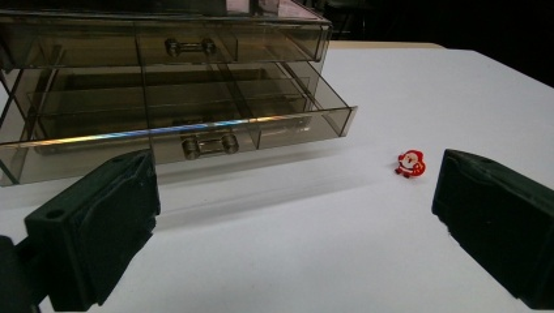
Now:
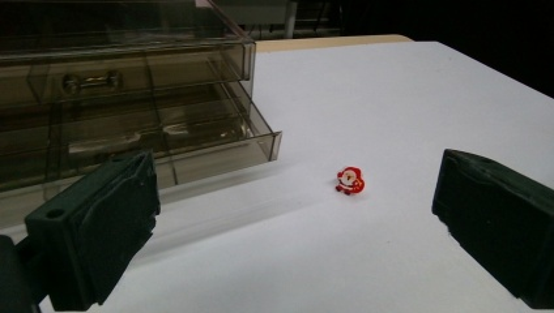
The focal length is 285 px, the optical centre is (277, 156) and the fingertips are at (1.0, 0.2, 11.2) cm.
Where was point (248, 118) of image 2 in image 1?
[313, 97]
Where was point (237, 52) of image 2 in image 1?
[313, 34]
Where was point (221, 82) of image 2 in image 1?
[288, 63]
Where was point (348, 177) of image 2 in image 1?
[410, 160]
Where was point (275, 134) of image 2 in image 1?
[351, 109]
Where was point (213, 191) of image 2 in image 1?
[280, 164]
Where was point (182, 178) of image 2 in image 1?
[263, 143]
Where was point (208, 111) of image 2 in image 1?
[275, 90]
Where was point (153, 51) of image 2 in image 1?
[238, 23]
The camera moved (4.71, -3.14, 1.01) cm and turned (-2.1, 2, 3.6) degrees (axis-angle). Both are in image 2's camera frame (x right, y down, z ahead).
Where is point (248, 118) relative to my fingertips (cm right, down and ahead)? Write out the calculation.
Same point in image 1: (313, 97)
Lens distortion: small
With the camera's turn undone = (313, 97) rotated by (2.1, -2, -3.6) degrees = (299, 84)
Disparity in x = 299 - 248 = 51 px
Pixels from centre = 299 - 277 = 22 px
Depth = (focal length · move right - pixels from centre · move ahead) / disparity = (285 · 4.71 - 22 · 1.01) / 51 = (1342.35 - 22.22) / 51 = 1320.13 / 51 = 25.9 cm
Right of the camera = (x - centre x) · depth / focal length = (248 - 277) · 25.9 / 285 = -2.6 cm
Down from the camera = (y - centre y) · depth / focal length = (118 - 156) · 25.9 / 285 = -3.5 cm
Offset = (right, down, depth) - fingertips = (-2.6, -3.5, 25.9) - (1.0, 0.2, 11.2) = (-3.6, -3.7, 14.7) cm
Between the fingers? no
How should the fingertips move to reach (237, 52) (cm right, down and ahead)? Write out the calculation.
Same point in image 1: (313, 34)
Lens distortion: small
With the camera's turn undone = (313, 34) rotated by (2.1, -2, -3.6) degrees = (295, 20)
Disparity in x = 295 - 237 = 58 px
Pixels from centre = 295 - 277 = 18 px
Depth = (focal length · move right - pixels from centre · move ahead) / disparity = (285 · 4.71 - 18 · 1.01) / 58 = (1342.35 - 18.18) / 58 = 1324.17 / 58 = 22.8 cm
Right of the camera = (x - centre x) · depth / focal length = (237 - 277) · 22.8 / 285 = -3.2 cm
Down from the camera = (y - centre y) · depth / focal length = (52 - 156) · 22.8 / 285 = -8.3 cm
Offset = (right, down, depth) - fingertips = (-3.2, -8.3, 22.8) - (1.0, 0.2, 11.2) = (-4.2, -8.5, 11.6) cm
Between the fingers? no
